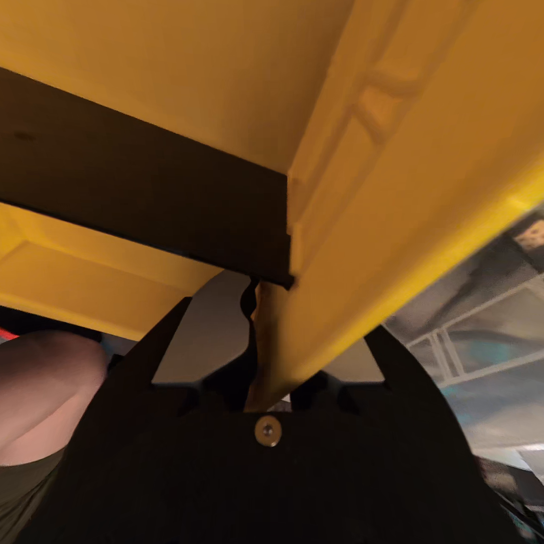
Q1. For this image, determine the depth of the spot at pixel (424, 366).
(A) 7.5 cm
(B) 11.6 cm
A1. (B)

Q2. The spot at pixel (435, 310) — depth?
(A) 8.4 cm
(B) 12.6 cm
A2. (B)

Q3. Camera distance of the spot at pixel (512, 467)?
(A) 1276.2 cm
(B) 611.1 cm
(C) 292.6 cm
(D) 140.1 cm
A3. (C)

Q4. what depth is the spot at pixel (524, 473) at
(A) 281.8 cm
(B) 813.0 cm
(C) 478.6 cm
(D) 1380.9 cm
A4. (A)

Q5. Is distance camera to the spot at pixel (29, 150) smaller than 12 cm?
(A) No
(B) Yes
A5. (B)

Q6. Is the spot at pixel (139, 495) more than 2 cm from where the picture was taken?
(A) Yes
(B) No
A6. (A)

